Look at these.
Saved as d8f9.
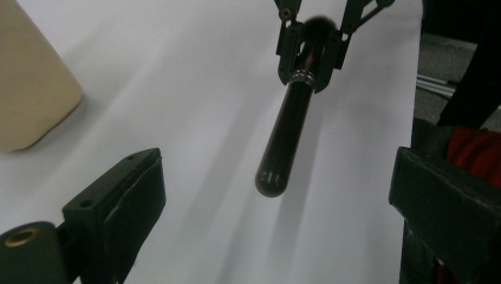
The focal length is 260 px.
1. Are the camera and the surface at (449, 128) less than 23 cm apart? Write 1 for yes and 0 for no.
0
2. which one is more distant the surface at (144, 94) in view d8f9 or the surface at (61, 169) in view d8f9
The surface at (144, 94) in view d8f9.
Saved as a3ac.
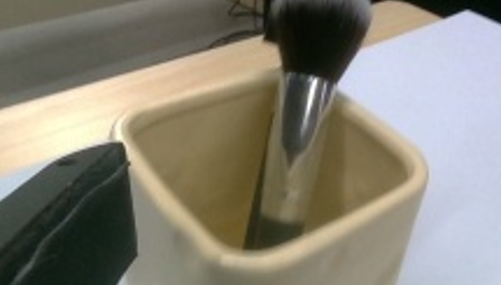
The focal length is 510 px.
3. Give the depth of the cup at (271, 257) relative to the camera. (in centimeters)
Approximately 12.2 cm.
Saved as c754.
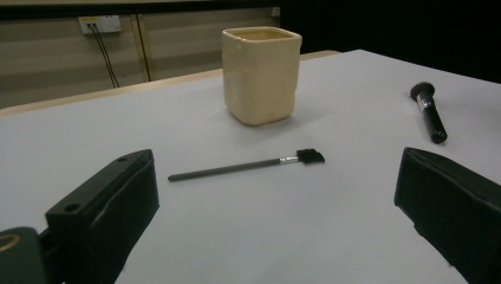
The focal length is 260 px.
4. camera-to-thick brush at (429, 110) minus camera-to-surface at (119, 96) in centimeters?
Approximately -5.7 cm.
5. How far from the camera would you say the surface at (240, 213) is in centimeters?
Approximately 21.6 cm.
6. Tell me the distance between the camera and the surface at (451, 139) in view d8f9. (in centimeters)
Approximately 31.7 cm.
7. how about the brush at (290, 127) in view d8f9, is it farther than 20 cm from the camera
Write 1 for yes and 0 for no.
0
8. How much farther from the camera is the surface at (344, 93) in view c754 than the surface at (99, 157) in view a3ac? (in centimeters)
35.2 cm.
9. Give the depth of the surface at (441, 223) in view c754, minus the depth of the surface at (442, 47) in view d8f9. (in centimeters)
-129.9 cm.
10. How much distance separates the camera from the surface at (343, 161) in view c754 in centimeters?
Approximately 28.0 cm.
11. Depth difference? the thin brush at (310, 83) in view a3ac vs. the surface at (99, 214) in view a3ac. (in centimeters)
Approximately 8.7 cm.
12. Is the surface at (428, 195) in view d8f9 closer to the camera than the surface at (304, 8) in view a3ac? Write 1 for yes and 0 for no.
1
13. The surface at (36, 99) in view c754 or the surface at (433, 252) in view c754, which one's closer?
The surface at (433, 252) in view c754.
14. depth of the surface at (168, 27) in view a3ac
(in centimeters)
Approximately 195.8 cm.
